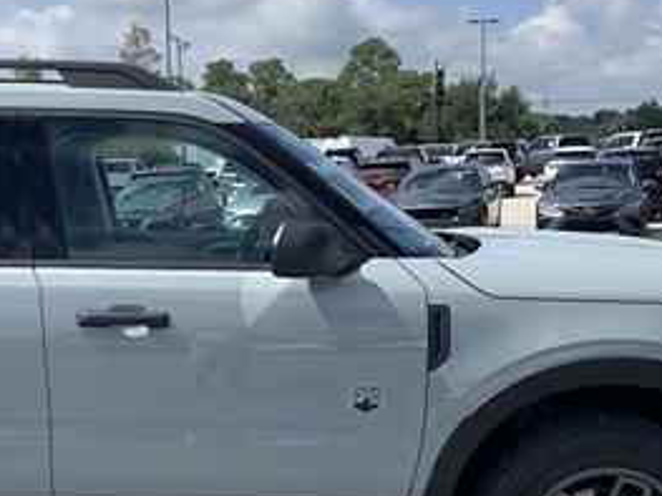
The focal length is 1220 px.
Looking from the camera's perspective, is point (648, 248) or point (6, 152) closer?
point (6, 152)

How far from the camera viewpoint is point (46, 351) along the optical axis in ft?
12.3

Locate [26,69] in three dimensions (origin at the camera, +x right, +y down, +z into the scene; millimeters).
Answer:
(-1065, -628, 4254)

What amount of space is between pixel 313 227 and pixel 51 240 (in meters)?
0.84

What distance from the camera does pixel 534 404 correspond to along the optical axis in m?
3.98

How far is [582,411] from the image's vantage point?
4040 mm

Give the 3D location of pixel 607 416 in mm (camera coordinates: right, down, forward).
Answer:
(868, 540, 4004)

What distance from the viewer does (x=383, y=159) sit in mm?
31308

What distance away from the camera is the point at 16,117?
3.96 metres

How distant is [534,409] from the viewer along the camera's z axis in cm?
405

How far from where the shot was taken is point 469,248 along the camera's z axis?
4583mm

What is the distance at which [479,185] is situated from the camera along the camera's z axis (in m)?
21.7

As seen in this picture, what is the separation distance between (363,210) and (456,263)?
0.35 m

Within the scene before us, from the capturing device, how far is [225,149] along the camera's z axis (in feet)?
13.1

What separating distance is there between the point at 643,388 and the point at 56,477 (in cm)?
186

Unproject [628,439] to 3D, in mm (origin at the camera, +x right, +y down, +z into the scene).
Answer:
(910, 598, 3911)

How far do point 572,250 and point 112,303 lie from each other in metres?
1.66

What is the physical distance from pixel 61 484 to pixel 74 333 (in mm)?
501

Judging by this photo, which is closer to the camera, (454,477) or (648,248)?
(454,477)

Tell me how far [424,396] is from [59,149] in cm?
142
